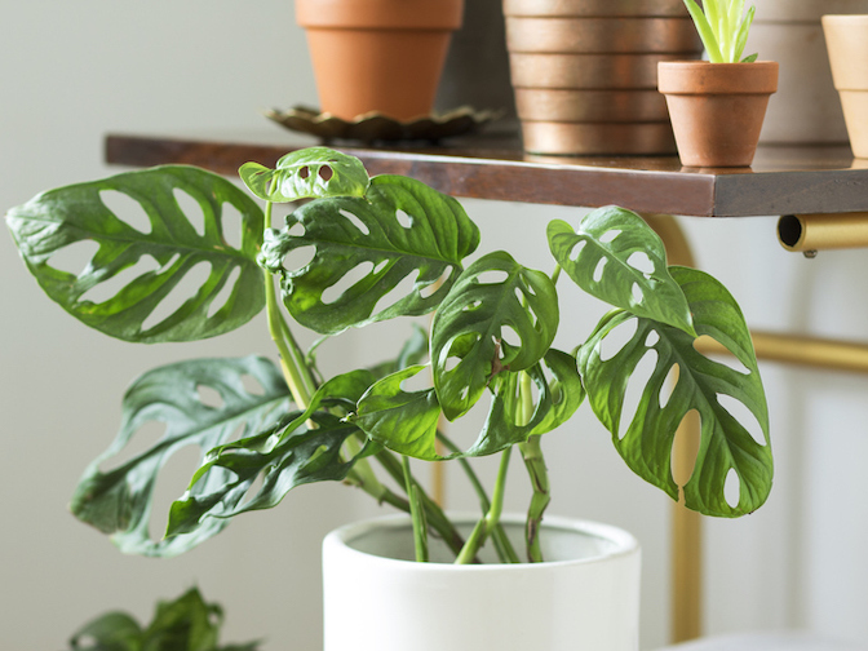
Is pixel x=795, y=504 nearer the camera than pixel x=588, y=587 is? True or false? False
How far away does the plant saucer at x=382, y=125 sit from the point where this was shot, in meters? That's 1.63 metres.
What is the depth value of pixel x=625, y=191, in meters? 1.37 metres from the camera.
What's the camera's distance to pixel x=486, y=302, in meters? 1.32 metres.
